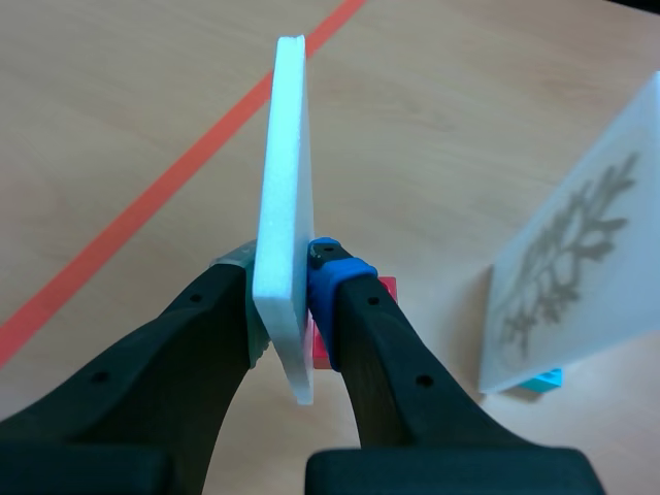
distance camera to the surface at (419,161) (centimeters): 33
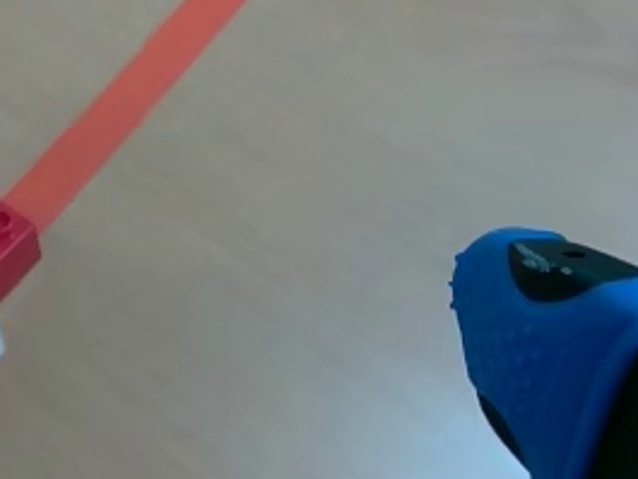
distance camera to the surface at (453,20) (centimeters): 36
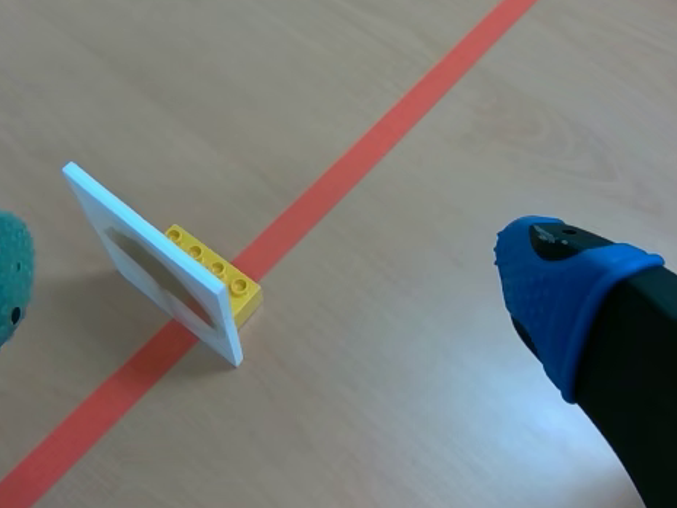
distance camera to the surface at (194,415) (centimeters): 29
